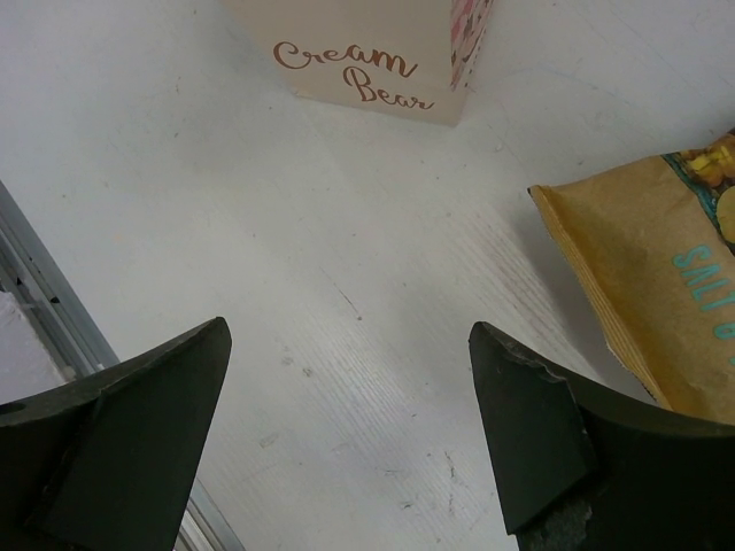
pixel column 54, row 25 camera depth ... 344 millimeters.
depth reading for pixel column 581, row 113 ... 259 millimeters.
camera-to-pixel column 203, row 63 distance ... 314 millimeters.
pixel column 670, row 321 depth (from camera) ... 191 millimeters.
